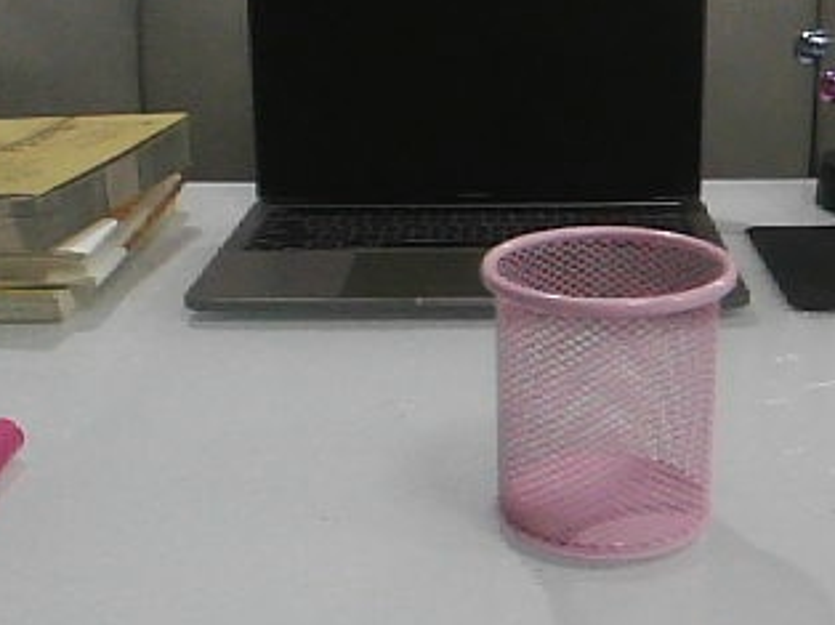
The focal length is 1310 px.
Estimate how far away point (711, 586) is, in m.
0.452
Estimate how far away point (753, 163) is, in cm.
112.1
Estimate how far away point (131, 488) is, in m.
0.525
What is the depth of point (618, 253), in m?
0.498
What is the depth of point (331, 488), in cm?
52.3
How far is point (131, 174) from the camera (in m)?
0.776
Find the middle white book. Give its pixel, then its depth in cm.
(89, 256), 70.5 cm
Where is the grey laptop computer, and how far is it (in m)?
(448, 73), 0.869 m
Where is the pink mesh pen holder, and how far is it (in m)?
(607, 336), 0.427 m
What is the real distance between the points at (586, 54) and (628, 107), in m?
0.045
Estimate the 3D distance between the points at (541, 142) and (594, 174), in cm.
4.2
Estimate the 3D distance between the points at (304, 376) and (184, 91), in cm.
70.3
